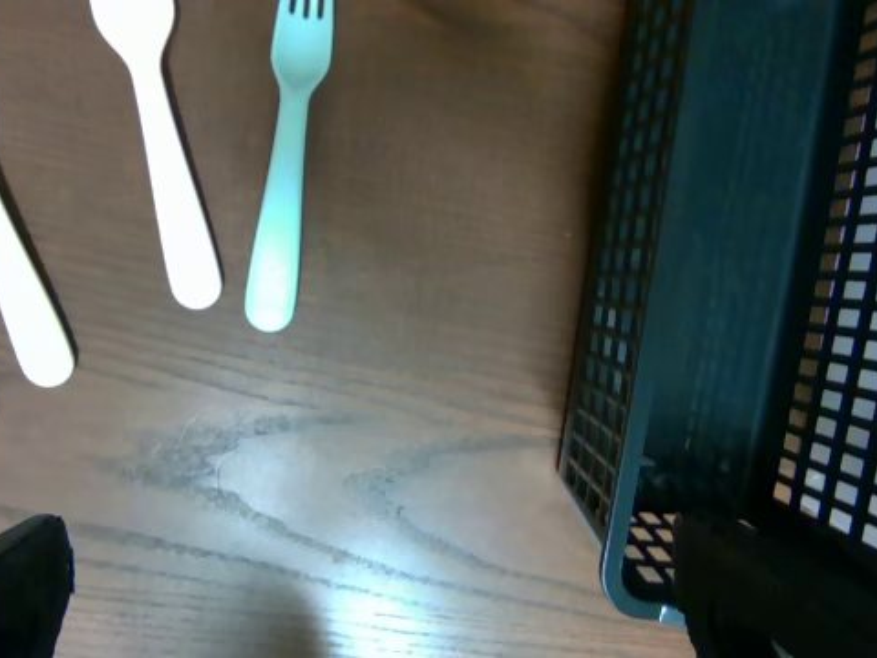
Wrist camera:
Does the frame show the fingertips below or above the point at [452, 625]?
above
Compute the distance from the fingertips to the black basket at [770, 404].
10.8 inches
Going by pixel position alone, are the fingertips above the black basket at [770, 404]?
no
